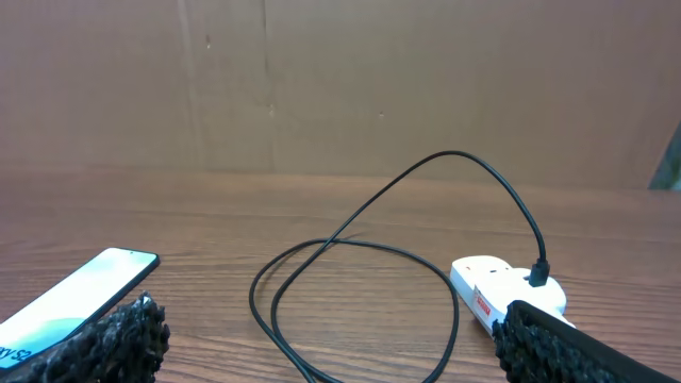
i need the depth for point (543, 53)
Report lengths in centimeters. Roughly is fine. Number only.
52

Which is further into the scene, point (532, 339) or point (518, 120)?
point (518, 120)

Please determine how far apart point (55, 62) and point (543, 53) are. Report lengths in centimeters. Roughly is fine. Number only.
82

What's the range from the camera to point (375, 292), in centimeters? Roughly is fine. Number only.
37

